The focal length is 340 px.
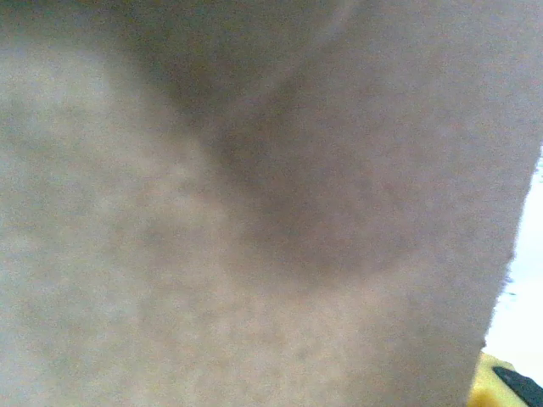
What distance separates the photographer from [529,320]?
1.431 ft

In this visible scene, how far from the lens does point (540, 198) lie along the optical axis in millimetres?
417

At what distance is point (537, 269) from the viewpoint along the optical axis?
0.43m
